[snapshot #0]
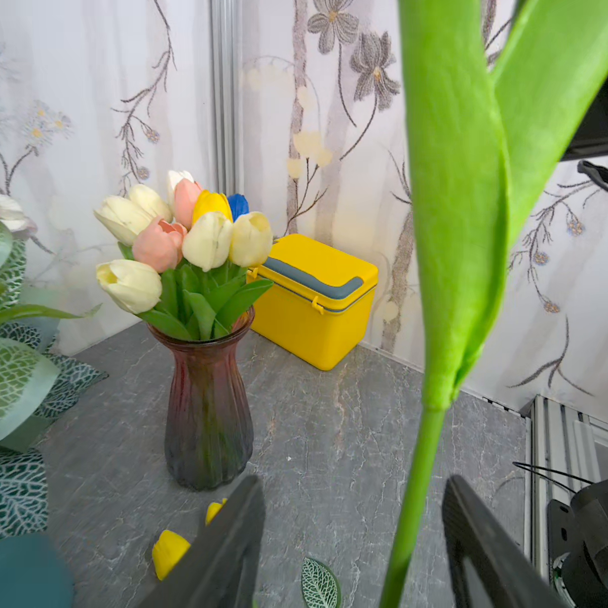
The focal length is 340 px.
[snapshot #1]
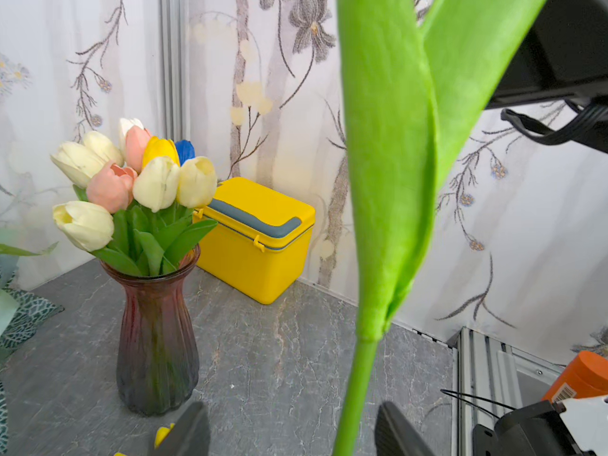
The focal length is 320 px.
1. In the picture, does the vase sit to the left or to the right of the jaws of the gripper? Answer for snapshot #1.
left
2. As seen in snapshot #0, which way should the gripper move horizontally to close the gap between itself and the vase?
left
